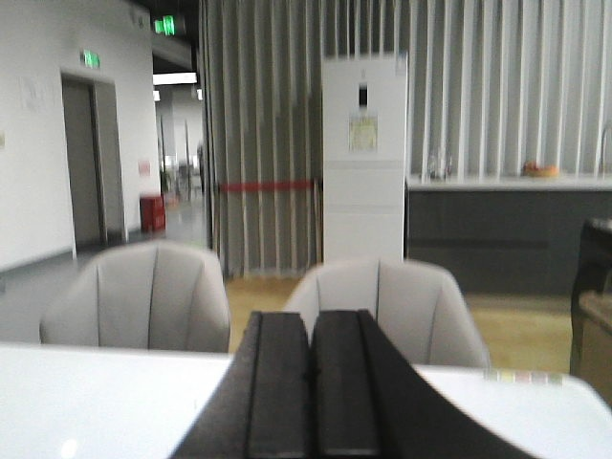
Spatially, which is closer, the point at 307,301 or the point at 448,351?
the point at 448,351

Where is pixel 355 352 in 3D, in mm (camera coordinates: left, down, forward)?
(-11, 27, 96)

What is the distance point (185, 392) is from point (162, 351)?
0.462 m

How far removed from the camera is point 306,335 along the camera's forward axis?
103 mm

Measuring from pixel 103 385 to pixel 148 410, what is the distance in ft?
0.457

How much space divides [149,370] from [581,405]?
2.568ft

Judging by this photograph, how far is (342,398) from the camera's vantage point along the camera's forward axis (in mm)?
84

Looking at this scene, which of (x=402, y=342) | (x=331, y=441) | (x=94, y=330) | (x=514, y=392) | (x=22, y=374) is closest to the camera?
(x=331, y=441)

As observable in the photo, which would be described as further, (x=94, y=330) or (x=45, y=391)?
(x=94, y=330)

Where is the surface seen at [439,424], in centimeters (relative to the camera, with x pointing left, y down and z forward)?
(-2.1, 3.2, 7.5)

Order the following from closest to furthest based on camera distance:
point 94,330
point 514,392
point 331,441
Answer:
point 331,441, point 514,392, point 94,330

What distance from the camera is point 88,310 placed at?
126.0 centimetres

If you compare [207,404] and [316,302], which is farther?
[316,302]

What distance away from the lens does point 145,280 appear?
1322mm

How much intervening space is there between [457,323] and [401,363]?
38.69 inches

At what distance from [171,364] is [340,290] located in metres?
0.416

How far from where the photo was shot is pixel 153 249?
4.435 feet

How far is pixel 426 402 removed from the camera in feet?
0.261

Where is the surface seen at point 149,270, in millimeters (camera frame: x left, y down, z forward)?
(431, 145, 1330)

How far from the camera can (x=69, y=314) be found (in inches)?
48.21

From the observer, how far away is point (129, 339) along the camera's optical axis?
1.287 meters

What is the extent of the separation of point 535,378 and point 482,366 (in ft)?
0.311

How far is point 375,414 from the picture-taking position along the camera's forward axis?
0.080m
